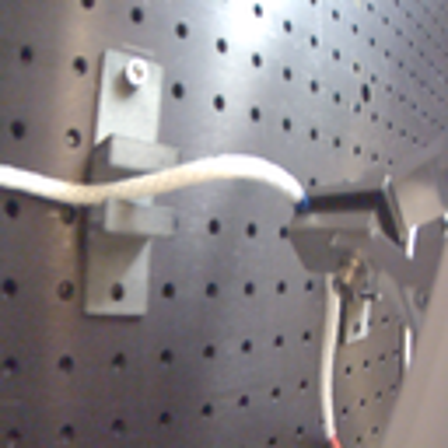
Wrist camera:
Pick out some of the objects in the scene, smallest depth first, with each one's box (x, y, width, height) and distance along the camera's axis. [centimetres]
- gray metal bracket: [84, 49, 94, 266]; 13.0 cm
- silver screw: [126, 60, 24, 28]; 15.3 cm

